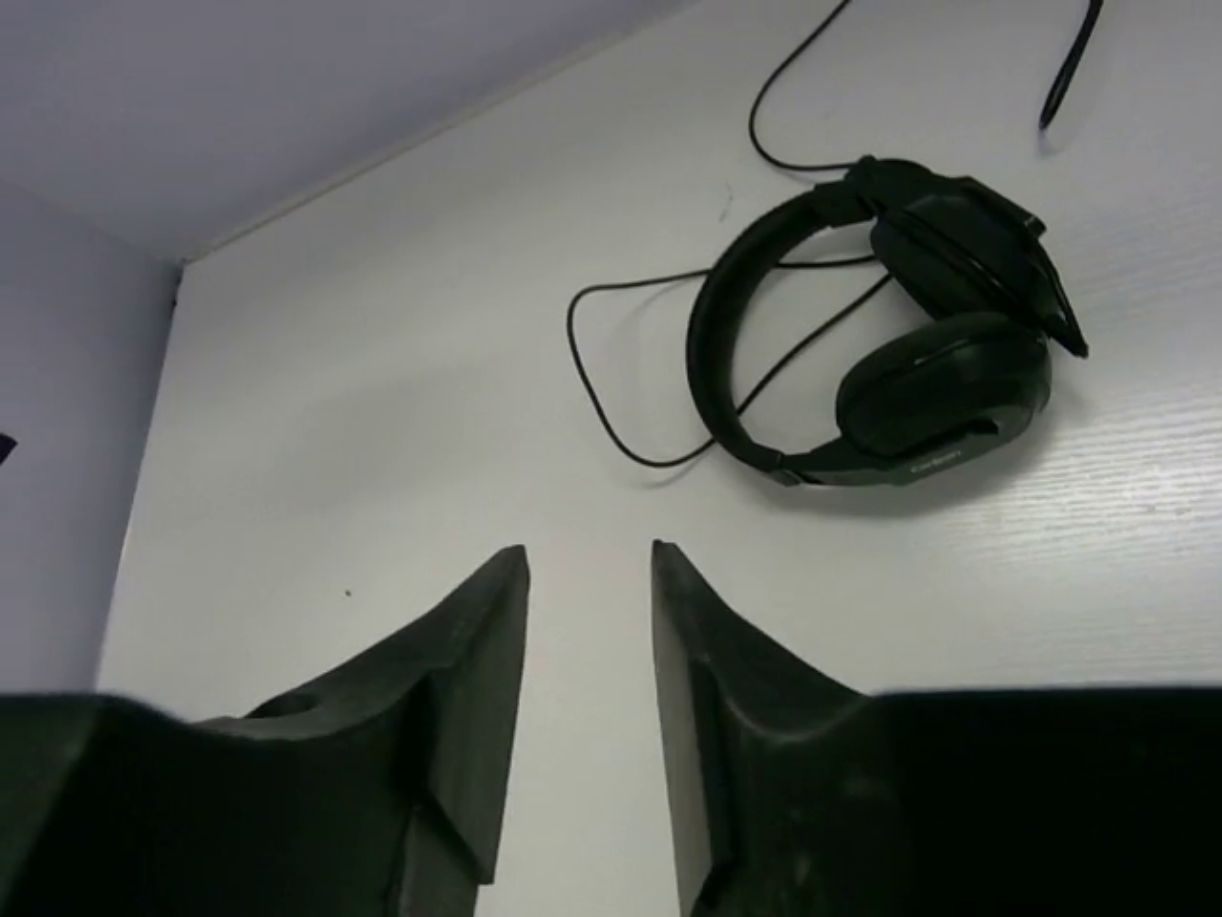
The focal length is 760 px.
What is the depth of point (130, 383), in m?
0.833
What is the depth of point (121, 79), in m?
0.633
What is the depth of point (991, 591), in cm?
33.2
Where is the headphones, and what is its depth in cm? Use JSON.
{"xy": [957, 386], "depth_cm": 29.8}
